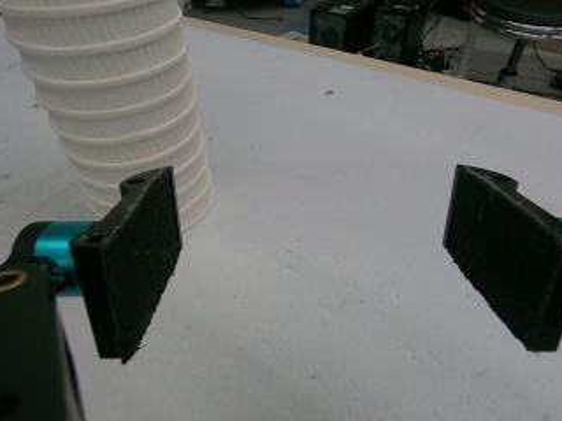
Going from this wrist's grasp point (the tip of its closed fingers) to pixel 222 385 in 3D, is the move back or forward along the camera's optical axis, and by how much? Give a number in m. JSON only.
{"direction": "forward", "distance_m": 0.059}

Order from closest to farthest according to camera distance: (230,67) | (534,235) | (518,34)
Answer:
1. (534,235)
2. (230,67)
3. (518,34)

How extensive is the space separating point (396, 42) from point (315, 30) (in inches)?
13.71

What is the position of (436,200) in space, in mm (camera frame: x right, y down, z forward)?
(105, -6, 257)

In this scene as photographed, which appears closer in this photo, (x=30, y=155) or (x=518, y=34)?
(x=30, y=155)

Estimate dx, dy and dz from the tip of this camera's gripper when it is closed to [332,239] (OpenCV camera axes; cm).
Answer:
(2.3, 1.1, 12.2)

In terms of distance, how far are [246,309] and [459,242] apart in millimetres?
123

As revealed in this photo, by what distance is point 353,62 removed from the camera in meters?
0.426

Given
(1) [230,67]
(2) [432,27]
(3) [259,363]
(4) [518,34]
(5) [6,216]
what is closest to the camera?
(3) [259,363]

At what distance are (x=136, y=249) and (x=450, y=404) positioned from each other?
152mm

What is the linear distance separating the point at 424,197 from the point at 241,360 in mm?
162

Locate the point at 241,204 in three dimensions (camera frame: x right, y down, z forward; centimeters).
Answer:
(-2.7, -0.4, 25.9)

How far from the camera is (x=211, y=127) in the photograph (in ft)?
1.087

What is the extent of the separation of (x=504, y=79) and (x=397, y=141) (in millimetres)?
1104

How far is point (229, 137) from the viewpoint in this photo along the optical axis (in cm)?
31.8

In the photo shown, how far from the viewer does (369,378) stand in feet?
0.566

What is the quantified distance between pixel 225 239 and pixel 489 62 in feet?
6.902

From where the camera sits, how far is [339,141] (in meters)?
0.311

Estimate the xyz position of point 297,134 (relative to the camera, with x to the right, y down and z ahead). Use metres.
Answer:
(0.014, -0.064, 0.320)

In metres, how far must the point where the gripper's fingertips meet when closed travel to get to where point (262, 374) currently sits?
0.094

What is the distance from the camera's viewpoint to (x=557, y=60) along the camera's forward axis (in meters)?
1.885

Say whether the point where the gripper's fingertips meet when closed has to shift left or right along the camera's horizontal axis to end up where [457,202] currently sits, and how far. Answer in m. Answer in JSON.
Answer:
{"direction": "right", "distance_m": 0.040}

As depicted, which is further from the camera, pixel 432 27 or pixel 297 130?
pixel 432 27

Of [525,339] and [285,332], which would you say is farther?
[285,332]

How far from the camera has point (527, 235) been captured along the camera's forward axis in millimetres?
79

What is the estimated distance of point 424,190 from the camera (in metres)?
0.265

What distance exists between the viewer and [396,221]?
244mm
